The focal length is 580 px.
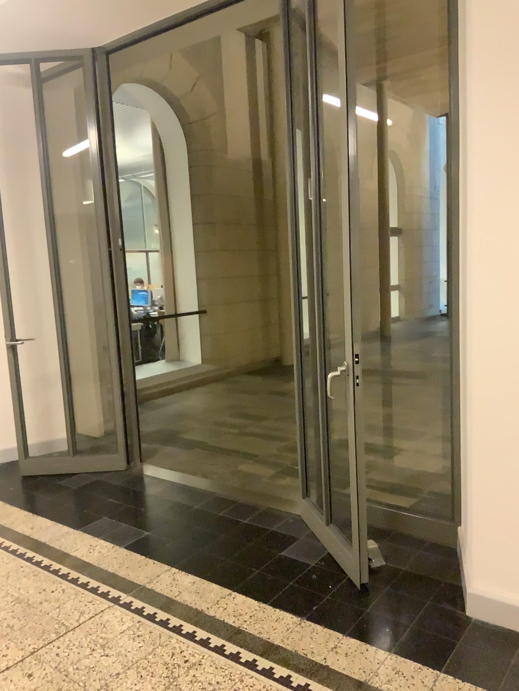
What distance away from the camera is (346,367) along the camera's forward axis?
257cm

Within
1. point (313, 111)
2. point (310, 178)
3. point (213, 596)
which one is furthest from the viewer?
point (310, 178)

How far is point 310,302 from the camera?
3.20 meters

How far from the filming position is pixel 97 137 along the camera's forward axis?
4105 mm

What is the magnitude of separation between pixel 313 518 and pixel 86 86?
3.30 metres

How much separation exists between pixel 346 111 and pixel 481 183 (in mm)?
634

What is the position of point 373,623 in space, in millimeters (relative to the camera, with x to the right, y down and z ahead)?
(481, 1199, 2418)

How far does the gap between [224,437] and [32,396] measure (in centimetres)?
161

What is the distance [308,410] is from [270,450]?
1423 millimetres

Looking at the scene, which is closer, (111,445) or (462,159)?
(462,159)

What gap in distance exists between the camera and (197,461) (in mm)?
4473

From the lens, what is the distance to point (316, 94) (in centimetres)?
288

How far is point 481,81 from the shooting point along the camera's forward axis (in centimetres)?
218

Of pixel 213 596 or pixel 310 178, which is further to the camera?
pixel 310 178

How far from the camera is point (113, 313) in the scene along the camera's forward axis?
14.1ft

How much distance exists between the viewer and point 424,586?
267cm

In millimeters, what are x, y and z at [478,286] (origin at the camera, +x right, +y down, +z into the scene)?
(877, -207, 2299)

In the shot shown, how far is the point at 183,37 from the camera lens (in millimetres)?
3945

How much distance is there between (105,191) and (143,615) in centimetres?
287

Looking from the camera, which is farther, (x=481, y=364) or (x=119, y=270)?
(x=119, y=270)

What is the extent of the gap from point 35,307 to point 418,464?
3231 millimetres

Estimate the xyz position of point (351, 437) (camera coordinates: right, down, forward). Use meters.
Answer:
(0.42, 0.45, 2.61)

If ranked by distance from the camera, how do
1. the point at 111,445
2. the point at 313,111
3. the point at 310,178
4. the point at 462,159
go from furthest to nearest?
the point at 111,445 → the point at 310,178 → the point at 313,111 → the point at 462,159
